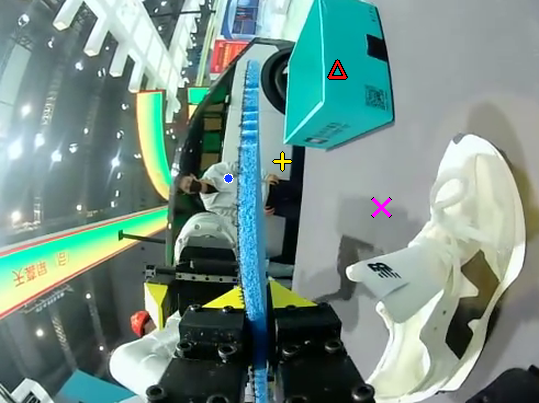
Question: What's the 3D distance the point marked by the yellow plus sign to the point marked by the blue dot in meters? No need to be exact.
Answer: 0.6

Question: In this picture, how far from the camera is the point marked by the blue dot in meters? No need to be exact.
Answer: 2.5

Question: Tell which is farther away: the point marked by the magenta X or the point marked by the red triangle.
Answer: point marked by the magenta X

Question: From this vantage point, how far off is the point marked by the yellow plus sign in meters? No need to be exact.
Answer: 2.6

